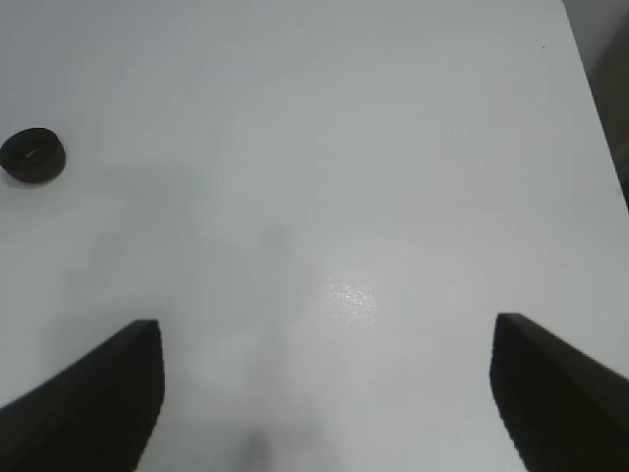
Operator: The point at [171, 351] or the point at [120, 166]: which one is farther away from the camera?
Robot: point at [120, 166]
Operator: Please tell me whether the point at [211, 421] or the point at [365, 168] is farther from the camera.
Robot: point at [365, 168]
Operator: Which is nearer in depth, the point at [396, 96] or the point at [252, 423]?
Robot: point at [252, 423]
Operator: distance from the point at [120, 166] to the point at [583, 155], in cm?
Robot: 40.7
